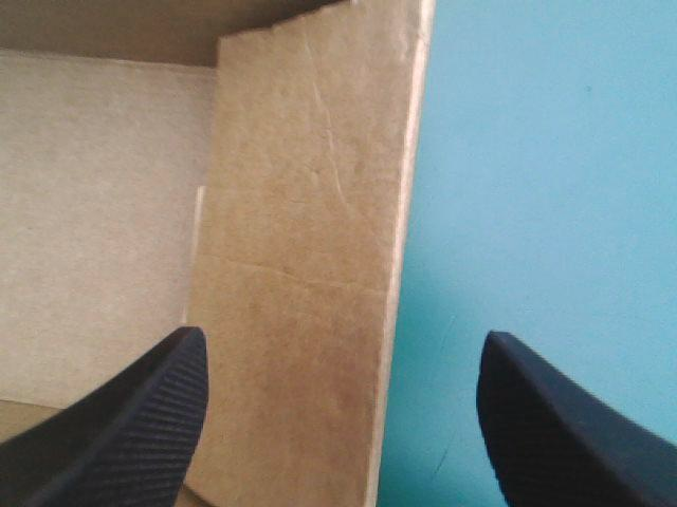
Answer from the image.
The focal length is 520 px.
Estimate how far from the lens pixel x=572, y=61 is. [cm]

Roughly 25.2 cm

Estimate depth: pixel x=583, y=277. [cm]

Roughly 24.8 cm

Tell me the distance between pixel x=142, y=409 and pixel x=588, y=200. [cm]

Roughly 22.7 cm

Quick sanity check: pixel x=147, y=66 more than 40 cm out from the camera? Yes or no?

No

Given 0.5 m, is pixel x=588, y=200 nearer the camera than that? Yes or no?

Yes

